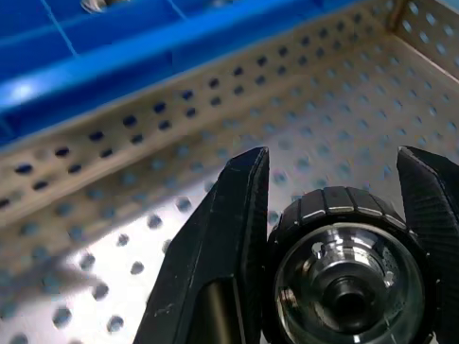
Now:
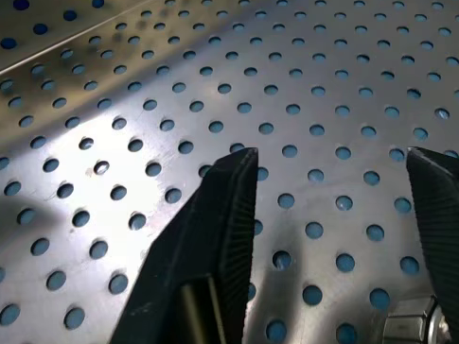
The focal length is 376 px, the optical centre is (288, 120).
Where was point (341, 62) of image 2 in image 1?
hidden
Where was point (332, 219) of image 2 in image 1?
out of view
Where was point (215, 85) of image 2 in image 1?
hidden
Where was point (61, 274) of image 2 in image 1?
out of view
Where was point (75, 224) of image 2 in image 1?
out of view
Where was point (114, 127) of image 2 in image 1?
hidden
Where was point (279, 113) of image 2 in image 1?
hidden
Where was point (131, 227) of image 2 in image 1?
out of view
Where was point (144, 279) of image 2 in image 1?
on the gripper
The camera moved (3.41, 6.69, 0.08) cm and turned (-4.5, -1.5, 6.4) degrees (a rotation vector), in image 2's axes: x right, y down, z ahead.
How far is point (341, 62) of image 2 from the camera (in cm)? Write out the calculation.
In image 1: hidden, so can't triangulate
Depth ≈ 17.8 cm
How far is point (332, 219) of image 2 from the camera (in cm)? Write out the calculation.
In image 1: out of view, so can't triangulate
Depth ≈ 13.4 cm
